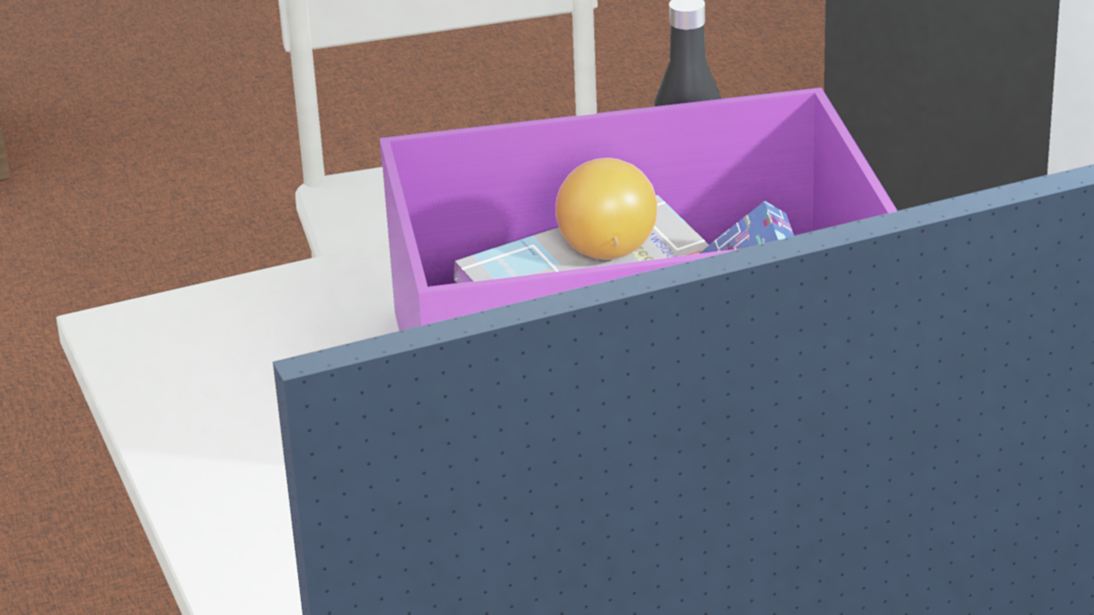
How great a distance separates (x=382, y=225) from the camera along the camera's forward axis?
3.21 metres

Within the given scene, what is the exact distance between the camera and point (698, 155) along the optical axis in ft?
6.95

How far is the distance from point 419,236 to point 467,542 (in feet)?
2.67

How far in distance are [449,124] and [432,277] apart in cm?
236.3

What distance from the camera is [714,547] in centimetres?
138.9

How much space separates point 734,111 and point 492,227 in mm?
229

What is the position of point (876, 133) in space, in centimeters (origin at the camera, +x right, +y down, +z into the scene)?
(54.4, -28.7, 407.8)

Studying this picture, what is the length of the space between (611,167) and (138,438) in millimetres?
440

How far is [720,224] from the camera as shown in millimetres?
2155

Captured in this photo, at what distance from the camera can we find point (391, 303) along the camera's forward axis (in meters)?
2.17

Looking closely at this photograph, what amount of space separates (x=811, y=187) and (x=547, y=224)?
0.767 ft

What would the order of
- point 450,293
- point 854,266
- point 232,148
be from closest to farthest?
1. point 854,266
2. point 450,293
3. point 232,148

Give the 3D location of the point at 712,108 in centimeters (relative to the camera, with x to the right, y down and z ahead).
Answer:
(14.0, -16.9, 209.6)

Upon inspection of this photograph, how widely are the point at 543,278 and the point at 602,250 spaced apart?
0.14m

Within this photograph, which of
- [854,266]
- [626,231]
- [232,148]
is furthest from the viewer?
[232,148]

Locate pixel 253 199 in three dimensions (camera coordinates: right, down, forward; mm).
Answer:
(-506, -186, 4259)

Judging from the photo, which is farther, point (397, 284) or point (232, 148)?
point (232, 148)

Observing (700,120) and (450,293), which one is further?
(700,120)

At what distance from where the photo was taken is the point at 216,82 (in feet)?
15.30

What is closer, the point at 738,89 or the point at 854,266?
the point at 854,266

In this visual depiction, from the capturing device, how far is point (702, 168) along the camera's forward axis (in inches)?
83.62

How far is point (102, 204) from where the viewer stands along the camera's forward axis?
4.27 metres

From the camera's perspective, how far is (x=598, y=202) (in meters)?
1.97
